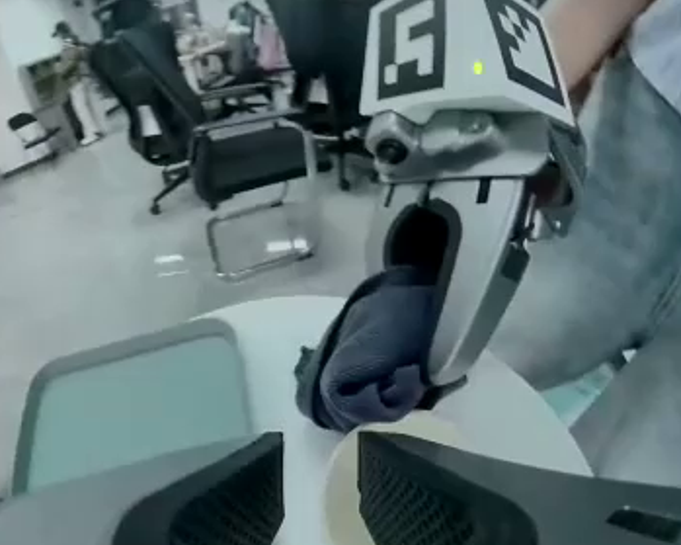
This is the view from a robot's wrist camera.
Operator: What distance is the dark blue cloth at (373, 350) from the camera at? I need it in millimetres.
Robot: It's about 127 millimetres away.
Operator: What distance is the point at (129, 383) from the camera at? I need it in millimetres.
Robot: It's about 219 millimetres away.
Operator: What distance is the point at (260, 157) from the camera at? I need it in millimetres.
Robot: It's about 959 millimetres away.
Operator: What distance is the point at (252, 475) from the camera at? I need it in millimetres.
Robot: It's about 68 millimetres away.
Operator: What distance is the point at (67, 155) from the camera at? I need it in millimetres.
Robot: It's about 2510 millimetres away.
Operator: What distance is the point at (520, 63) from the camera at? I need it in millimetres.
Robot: It's about 96 millimetres away.
